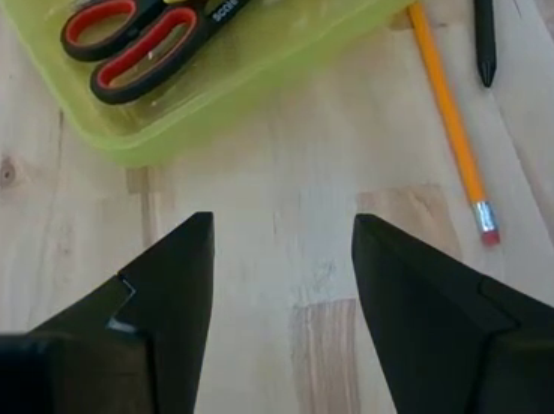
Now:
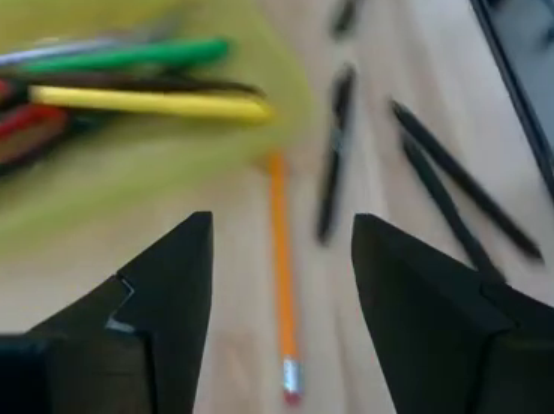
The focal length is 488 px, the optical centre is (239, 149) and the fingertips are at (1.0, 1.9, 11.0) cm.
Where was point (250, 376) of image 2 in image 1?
[443, 224]
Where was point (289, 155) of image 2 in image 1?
[429, 8]
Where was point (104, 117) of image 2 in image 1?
[234, 2]
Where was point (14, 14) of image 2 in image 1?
out of view
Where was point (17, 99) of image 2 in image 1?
[154, 13]
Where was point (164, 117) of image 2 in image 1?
out of view
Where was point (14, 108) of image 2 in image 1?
[154, 22]
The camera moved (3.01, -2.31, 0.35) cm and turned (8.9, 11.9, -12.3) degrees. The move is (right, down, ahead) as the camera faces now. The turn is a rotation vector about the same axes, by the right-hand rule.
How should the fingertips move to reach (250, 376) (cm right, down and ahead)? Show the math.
Same point in image 1: (443, 224)
Lens distortion: small
Corrected for the turn = (443, 224) rotated by (-8.9, -11.9, 12.3) degrees = (311, 328)
Shift in x = 311 - 250 = 61 px
Pixels from centre = 311 - 239 = 72 px
Depth = (focal length * move right - pixels from centre * move ahead) / shift = (488 * 3.01 - 72 * 0.35) / 61 = (1468.88 - 25.2) / 61 = 1443.68 / 61 = 23.7 cm
Right of the camera = (x - centre x) * depth / focal length = (250 - 239) * 23.7 / 488 = 0.5 cm
Down from the camera = (y - centre y) * depth / focal length = (376 - 149) * 23.7 / 488 = 11.0 cm
From the fingertips = (right, down, depth) - fingertips = (0.5, 11.0, 23.7) - (1.0, 1.9, 11.0) = (-0.5, 9.1, 12.7) cm
Would the fingertips close on that exact spot? no
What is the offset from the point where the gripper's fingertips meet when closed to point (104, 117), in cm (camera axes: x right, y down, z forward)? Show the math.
Same point in image 1: (234, 2)
Lens distortion: small
Corrected for the turn = (234, 2) rotated by (-8.9, -11.9, 12.3) degrees = (157, 71)
Shift in x = 157 - 104 = 53 px
Pixels from centre = 157 - 239 = -82 px
Depth = (focal length * move right - pixels from centre * move ahead) / shift = (488 * 3.01 - (-82) * 0.35) / 53 = (1468.88 - (-28.7)) / 53 = 1497.58 / 53 = 28.3 cm
Right of the camera = (x - centre x) * depth / focal length = (104 - 239) * 28.3 / 488 = -7.8 cm
Down from the camera = (y - centre y) * depth / focal length = (117 - 149) * 28.3 / 488 = -1.9 cm
From the fingertips = (right, down, depth) - fingertips = (-7.8, -1.9, 28.3) - (1.0, 1.9, 11.0) = (-8.8, -3.8, 17.3) cm
Would the fingertips close on that exact spot? no
